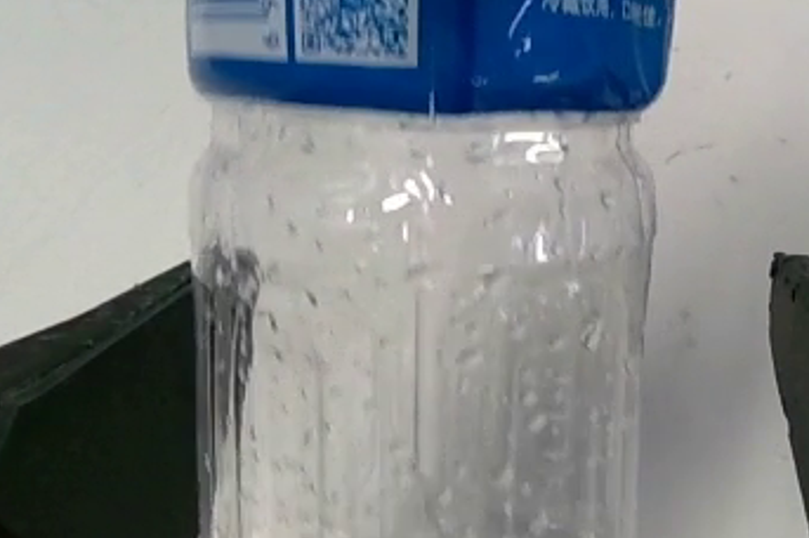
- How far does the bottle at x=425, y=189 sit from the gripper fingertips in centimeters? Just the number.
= 5.4
